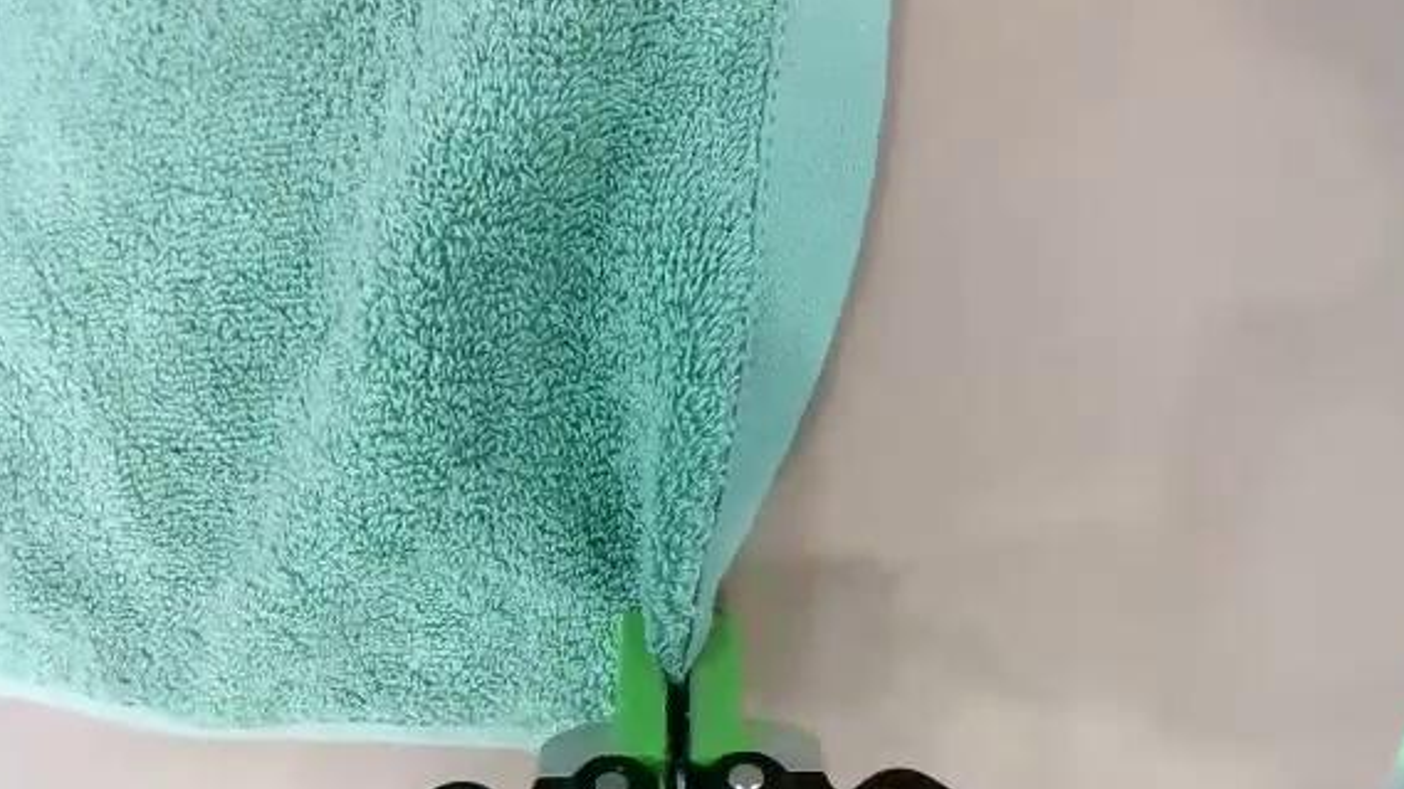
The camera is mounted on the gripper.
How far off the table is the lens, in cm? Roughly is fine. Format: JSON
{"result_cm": 14}

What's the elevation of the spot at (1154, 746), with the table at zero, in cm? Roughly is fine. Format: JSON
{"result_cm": 0}

